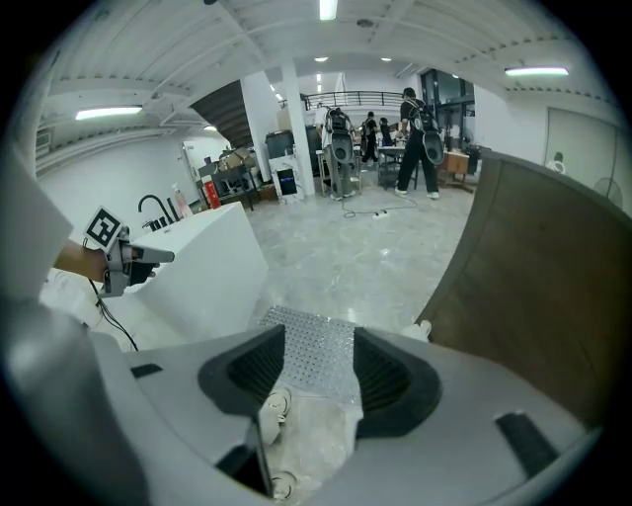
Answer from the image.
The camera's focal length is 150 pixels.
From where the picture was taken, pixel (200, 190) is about 2.3 metres away.
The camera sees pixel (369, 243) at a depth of 1.3 metres.
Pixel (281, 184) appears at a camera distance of 2.3 metres.
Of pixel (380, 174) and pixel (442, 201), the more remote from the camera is pixel (380, 174).
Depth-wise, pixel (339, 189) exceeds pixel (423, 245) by 1.1 metres.
